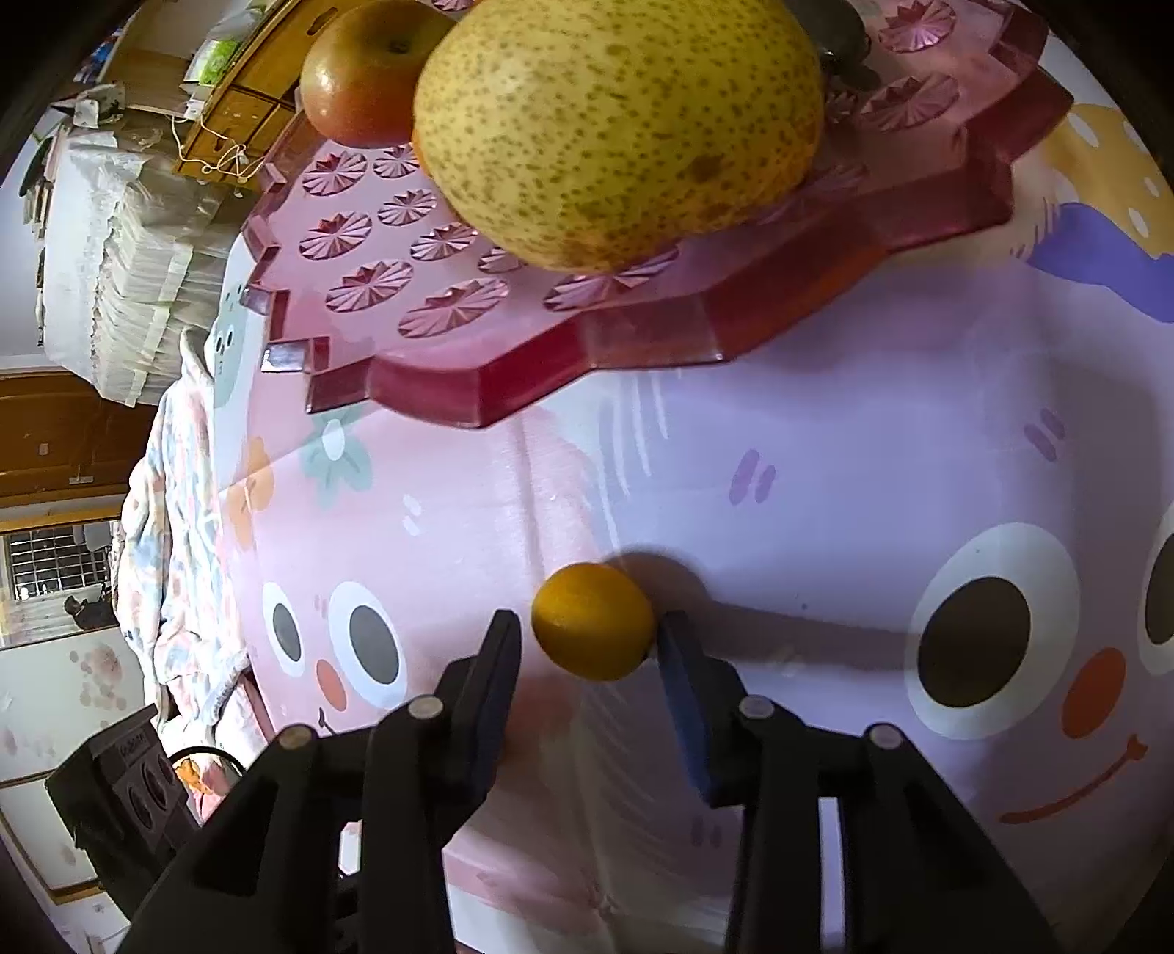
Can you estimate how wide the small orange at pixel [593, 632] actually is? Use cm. 3.4 centimeters
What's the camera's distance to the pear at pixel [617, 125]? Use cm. 4.0 centimeters
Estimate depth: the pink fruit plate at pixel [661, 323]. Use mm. 52 millimeters
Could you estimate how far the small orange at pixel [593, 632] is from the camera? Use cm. 11.0 centimeters
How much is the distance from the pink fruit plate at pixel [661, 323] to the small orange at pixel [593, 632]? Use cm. 8.0 centimeters
